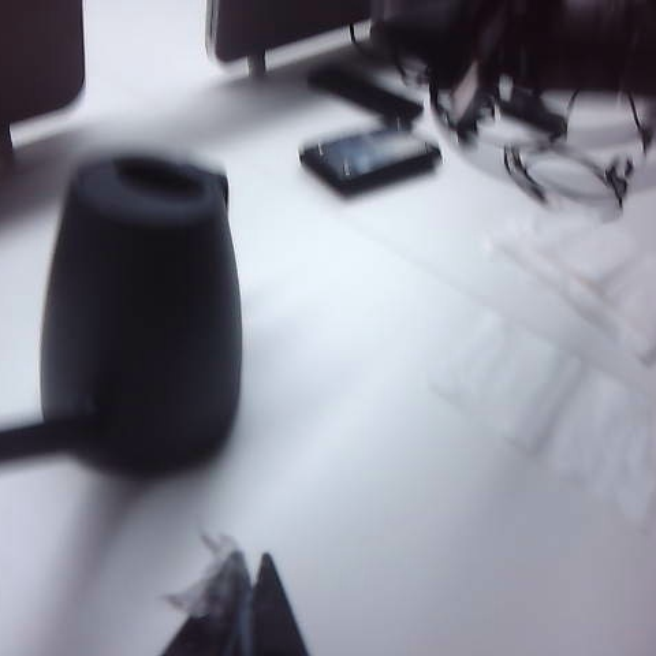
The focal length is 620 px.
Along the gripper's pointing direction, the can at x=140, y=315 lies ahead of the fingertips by 24 centimetres.
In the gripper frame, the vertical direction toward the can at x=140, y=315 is down.
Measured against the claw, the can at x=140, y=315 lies left.
